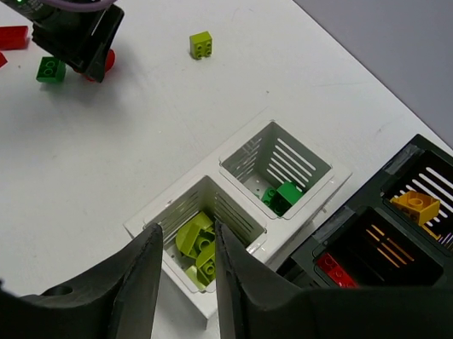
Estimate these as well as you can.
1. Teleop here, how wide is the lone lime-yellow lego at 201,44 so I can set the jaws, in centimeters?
3.5
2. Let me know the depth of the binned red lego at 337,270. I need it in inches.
14.1
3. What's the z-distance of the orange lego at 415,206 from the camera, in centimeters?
34.3
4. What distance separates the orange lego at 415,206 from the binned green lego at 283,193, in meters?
0.135
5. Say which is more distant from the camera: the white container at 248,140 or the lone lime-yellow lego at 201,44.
lone lime-yellow lego
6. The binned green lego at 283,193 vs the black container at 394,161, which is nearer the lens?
black container
